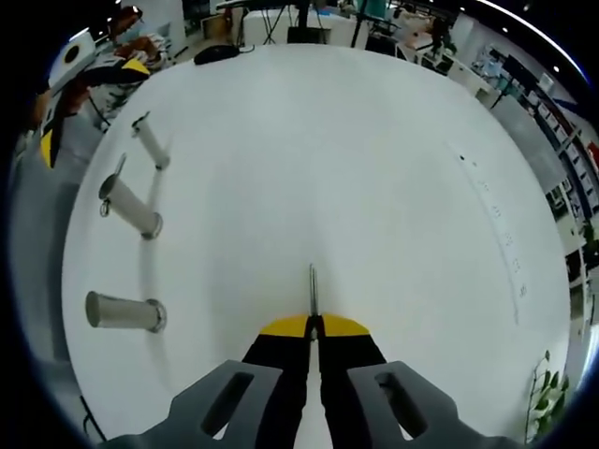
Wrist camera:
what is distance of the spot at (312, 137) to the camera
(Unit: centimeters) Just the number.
18.7

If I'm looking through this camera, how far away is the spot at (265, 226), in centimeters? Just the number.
14.3

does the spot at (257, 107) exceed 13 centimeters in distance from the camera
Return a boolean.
True

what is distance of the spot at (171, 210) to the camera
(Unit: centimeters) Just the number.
14.0

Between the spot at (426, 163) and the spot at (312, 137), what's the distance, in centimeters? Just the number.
13.6

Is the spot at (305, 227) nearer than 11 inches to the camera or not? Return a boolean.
True

